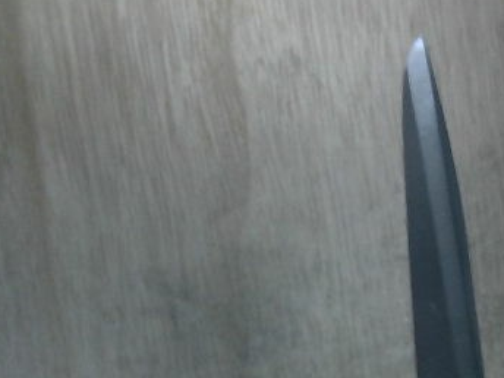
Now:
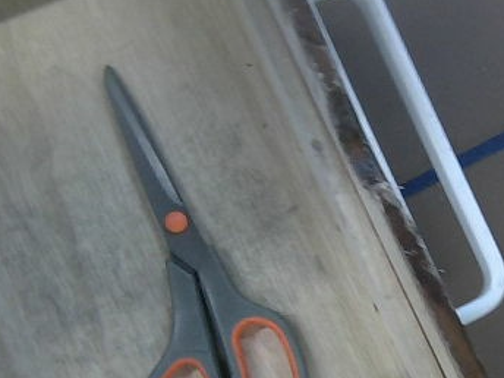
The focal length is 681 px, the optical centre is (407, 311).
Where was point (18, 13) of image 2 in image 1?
out of view
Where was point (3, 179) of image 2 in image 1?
[156, 223]
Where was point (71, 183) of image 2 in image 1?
[265, 262]
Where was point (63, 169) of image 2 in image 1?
[260, 234]
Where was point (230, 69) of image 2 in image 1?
out of view
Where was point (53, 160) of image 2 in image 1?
[247, 215]
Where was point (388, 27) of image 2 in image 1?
out of view
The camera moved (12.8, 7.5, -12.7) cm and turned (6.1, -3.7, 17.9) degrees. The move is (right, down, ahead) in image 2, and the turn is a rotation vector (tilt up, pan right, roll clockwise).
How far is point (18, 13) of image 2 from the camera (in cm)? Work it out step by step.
Match in image 1: out of view, so can't triangulate
Estimated depth ≈ 31.1 cm
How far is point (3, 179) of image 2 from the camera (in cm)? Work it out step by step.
Match in image 1: (156, 223)
Lens distortion: small
With the camera's turn undone = (156, 223) rotated by (-6.1, 3.7, -17.9) degrees = (201, 368)
Shift in x = 201 − 3 = 198 px
Pixels from centre = 201 − 407 = -206 px
Depth = (focal length × move right − pixels from centre × move ahead) ÷ shift = (681 × 12.8 − (-206) × (-12.7)) ÷ 198 = (8716.8 − 2616.2) ÷ 198 = 6100.6 ÷ 198 = 30.8 cm
